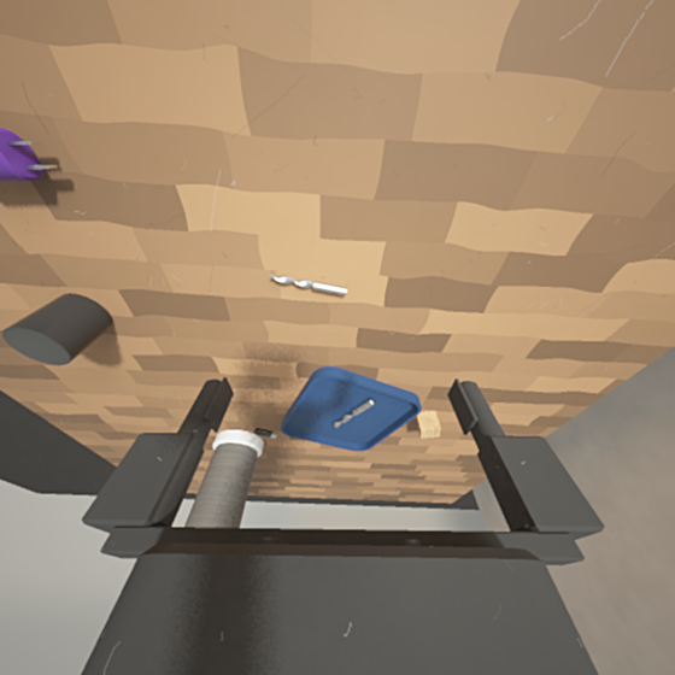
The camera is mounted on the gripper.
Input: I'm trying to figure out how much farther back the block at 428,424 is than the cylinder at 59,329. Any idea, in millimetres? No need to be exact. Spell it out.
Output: one hundred forty-seven millimetres
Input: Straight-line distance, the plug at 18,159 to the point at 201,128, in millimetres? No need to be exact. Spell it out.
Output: one hundred twenty-three millimetres
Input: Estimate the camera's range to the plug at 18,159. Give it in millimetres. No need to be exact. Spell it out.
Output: one hundred fifty-four millimetres
